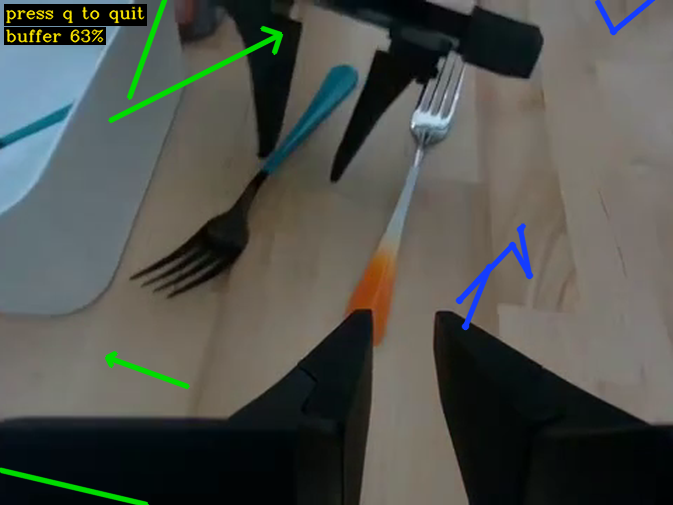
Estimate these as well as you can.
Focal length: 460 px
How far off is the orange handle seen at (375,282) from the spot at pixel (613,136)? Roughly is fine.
207 mm

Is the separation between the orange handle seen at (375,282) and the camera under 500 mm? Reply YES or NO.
YES

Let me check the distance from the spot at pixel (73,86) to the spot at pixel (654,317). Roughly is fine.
360 mm

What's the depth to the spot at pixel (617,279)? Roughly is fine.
240 mm

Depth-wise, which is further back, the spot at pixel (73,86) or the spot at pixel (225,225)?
the spot at pixel (73,86)

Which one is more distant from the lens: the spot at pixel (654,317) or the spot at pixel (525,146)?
the spot at pixel (525,146)

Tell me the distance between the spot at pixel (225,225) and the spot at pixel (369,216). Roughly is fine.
77 mm

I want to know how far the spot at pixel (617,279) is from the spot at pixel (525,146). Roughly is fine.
102 mm

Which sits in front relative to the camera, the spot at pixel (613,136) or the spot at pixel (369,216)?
the spot at pixel (369,216)

